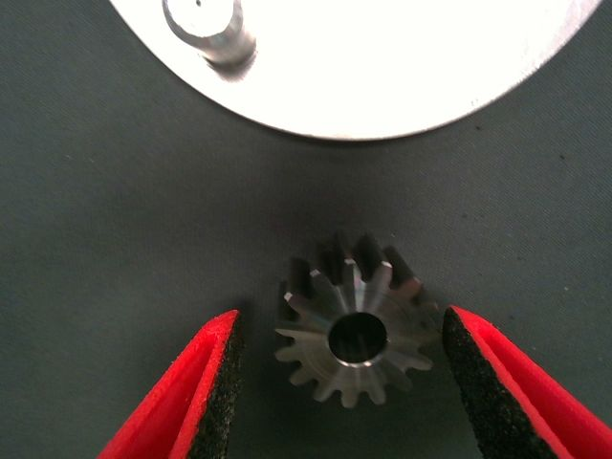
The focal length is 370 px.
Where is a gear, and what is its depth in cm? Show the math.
Location: (356, 326)
Endpoints: (281, 302), (433, 340)
Span in pixels = √((433 − 281)² + (340 − 302)²) = 157 px
Actual span ≈ 3.9 cm
Depth = focal length × actual span / span in pixels = 370 × 3.9 / 157 = 9.2 cm
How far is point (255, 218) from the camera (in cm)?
10.9
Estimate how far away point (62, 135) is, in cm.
10.0
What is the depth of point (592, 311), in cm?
11.9
